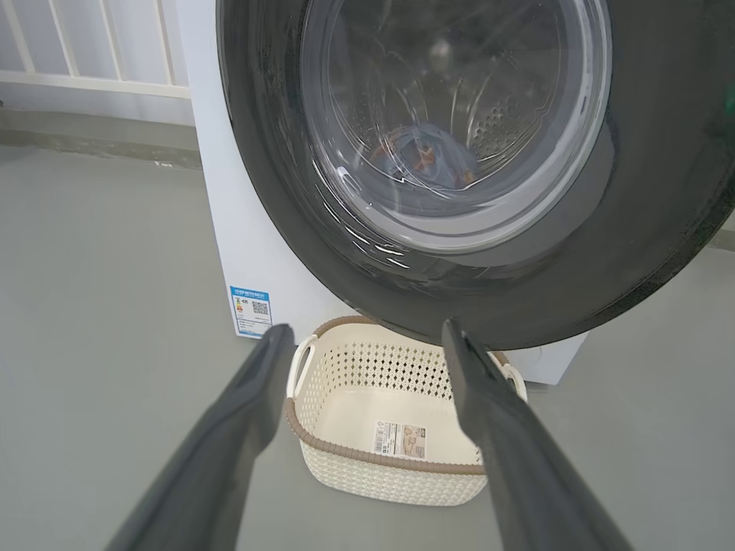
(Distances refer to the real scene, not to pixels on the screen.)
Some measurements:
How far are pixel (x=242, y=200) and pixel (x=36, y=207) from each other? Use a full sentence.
The estimated distance from pixel (x=36, y=207) to pixel (x=242, y=200) is 89.7 centimetres.

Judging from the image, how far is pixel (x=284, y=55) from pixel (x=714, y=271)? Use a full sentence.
The distance of pixel (x=284, y=55) from pixel (x=714, y=271) is about 131.9 centimetres.

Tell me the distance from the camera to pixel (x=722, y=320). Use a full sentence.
The distance from the camera to pixel (x=722, y=320) is 85.8 centimetres.

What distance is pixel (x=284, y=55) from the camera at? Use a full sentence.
The distance from the camera to pixel (x=284, y=55) is 40.2 centimetres.

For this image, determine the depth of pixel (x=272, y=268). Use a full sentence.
The camera depth at pixel (x=272, y=268) is 57.9 centimetres.

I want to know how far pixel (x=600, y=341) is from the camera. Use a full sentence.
Measured from the camera, pixel (x=600, y=341) is 76.5 centimetres away.

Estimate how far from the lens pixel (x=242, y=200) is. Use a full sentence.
Pixel (x=242, y=200) sits 51.6 centimetres from the camera.

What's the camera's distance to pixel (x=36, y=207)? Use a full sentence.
By my estimate, pixel (x=36, y=207) is 102.1 centimetres from the camera.

